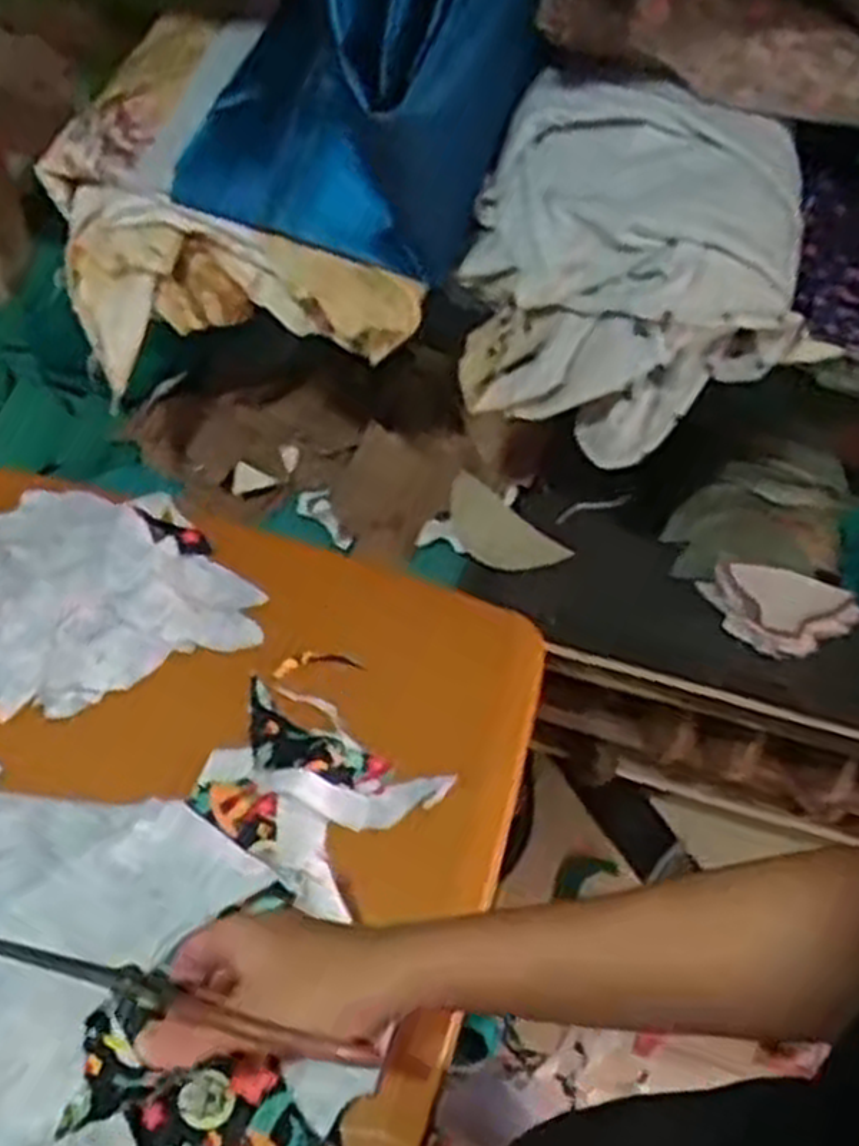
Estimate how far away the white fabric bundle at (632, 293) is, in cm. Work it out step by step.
Edge pixels: (630, 77), (630, 467)
True size: about 23.5 cm
Size in the image = 467 - 77 = 390 px
Focal length: about 1110 px
Depth = focal length * true size / size in the image = 1110 * 23.5 / 390 = 66.9 cm
